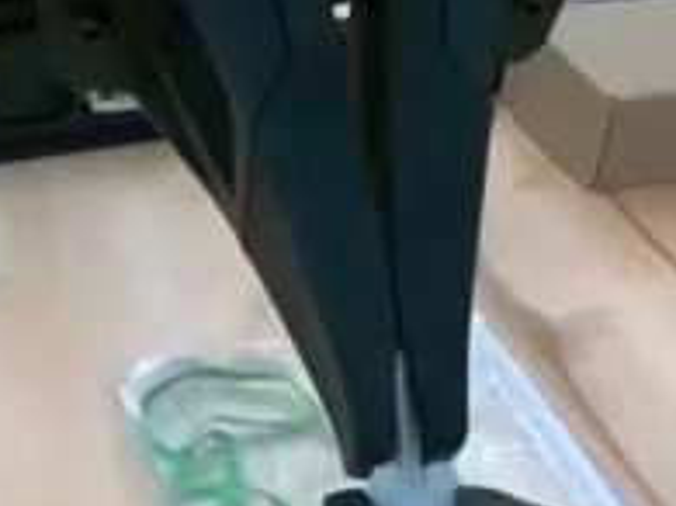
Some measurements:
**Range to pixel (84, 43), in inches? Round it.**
6 inches or so.

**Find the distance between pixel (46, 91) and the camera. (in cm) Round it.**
I'd say 55 centimeters.

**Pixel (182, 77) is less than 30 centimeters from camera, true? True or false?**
true

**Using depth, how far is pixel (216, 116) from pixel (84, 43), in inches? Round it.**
They're about 1 inch apart.

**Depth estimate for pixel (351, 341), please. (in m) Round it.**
0.11 meters.

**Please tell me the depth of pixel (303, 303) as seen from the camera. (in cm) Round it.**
Pixel (303, 303) sits about 12 centimeters away.

